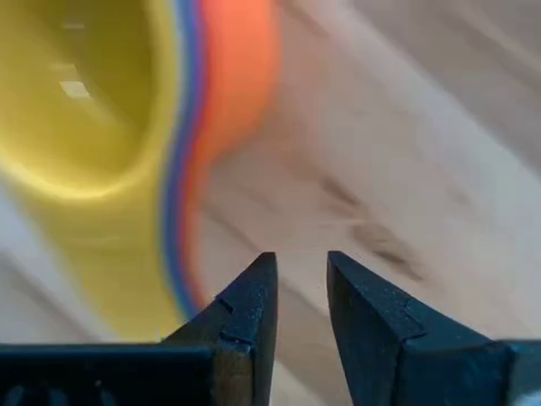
distance the spot at column 417, row 183 and the spot at column 467, row 20
Give it in cm. No need to be exact.
Answer:
5
What's the range from the camera to the spot at column 467, row 20? Give it in cm. No need to be exact.
Answer:
10
Distance of the spot at column 440, row 182 from the lens? Give it in cm. No need to be exact.
Answer:
12
I wonder if the spot at column 6, row 284 is further away from the camera than the spot at column 523, row 155.
Answer:
yes
